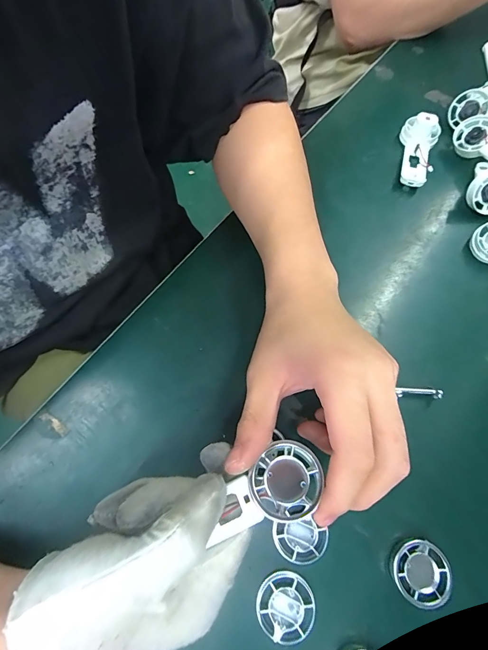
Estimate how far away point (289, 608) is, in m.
0.228
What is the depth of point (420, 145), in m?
0.355
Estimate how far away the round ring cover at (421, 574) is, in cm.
24.1
